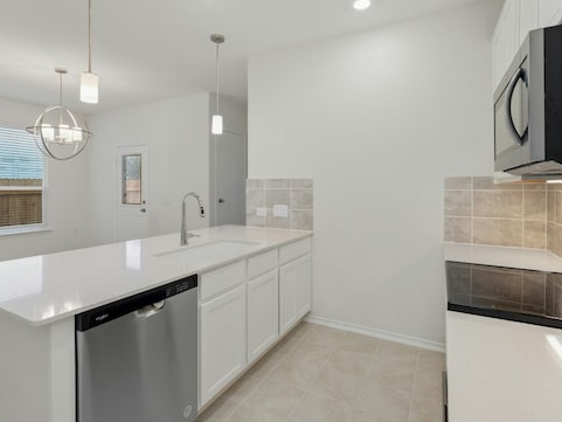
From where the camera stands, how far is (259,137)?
10.6 ft

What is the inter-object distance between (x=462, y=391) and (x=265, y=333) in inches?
66.3

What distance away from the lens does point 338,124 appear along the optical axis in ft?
9.41

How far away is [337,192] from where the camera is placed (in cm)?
290

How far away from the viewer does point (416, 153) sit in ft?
8.48

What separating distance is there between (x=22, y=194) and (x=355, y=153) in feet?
17.7

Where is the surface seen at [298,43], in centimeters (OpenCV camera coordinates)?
(16, -160, 301)

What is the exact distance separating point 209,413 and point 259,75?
293 centimetres

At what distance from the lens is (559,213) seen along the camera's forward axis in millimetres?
2014

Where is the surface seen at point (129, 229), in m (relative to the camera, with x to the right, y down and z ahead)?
(-2.67, 0.33, 5.46)

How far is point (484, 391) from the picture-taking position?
0.72m

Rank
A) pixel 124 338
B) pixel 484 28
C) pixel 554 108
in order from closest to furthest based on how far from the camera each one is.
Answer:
1. pixel 554 108
2. pixel 124 338
3. pixel 484 28

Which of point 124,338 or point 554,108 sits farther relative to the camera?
point 124,338

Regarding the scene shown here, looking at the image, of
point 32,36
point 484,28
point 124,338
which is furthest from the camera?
point 32,36

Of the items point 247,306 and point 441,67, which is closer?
point 247,306

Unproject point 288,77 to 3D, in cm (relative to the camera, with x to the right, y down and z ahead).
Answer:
(6, -131, 309)

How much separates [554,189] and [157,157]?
16.1 feet

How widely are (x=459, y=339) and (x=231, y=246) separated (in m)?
1.86

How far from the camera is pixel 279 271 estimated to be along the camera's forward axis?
8.07ft

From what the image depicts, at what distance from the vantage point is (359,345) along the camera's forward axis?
104 inches

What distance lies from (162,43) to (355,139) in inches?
82.9

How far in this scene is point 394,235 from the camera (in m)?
2.68

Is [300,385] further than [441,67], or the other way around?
[441,67]
